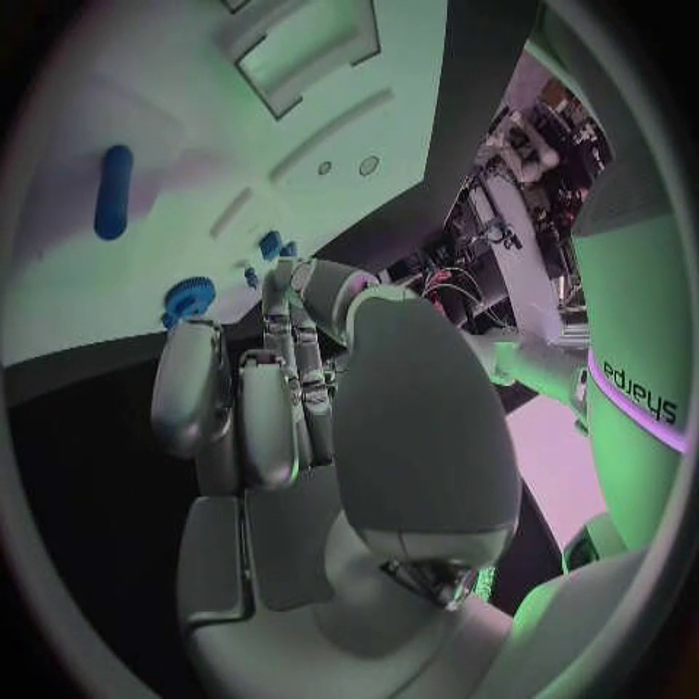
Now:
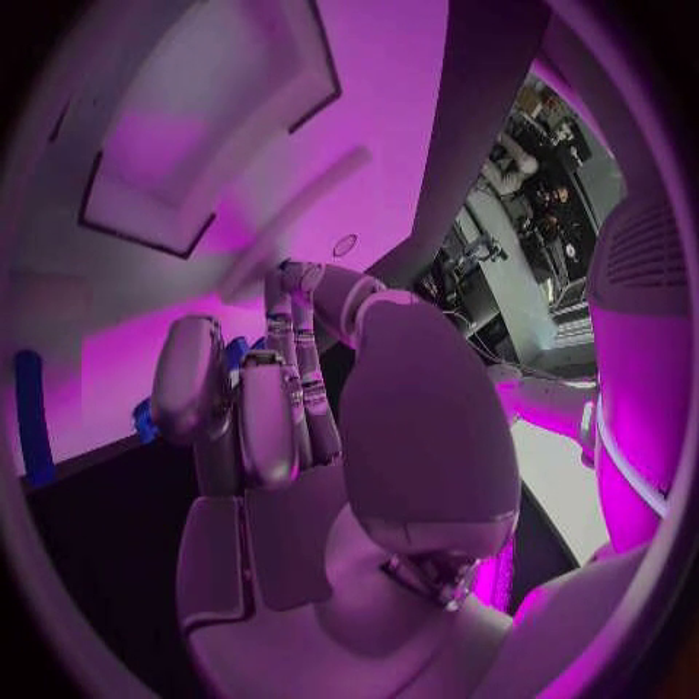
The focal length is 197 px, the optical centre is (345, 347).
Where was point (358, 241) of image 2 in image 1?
[380, 164]
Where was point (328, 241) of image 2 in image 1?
[357, 157]
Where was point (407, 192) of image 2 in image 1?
[420, 135]
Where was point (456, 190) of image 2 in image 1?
[464, 146]
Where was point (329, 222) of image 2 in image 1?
[360, 140]
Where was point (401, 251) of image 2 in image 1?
[414, 196]
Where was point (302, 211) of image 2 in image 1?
[343, 124]
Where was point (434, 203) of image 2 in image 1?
[444, 153]
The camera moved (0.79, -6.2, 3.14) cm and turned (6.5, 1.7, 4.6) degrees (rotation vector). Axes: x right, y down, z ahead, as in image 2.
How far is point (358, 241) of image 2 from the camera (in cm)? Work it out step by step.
Match in image 1: (380, 164)
Lens distortion: too large to triangulate
Depth ≈ 16.6 cm
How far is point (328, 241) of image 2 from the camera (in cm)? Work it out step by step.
Match in image 1: (357, 157)
Lens distortion: too large to triangulate
Depth ≈ 13.4 cm
